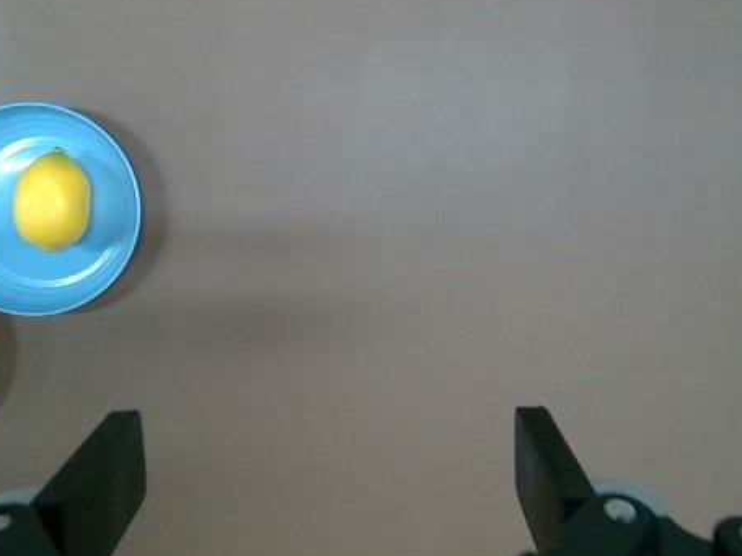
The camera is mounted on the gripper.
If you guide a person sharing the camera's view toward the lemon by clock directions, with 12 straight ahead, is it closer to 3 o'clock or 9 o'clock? 9 o'clock
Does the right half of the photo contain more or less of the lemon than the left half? less
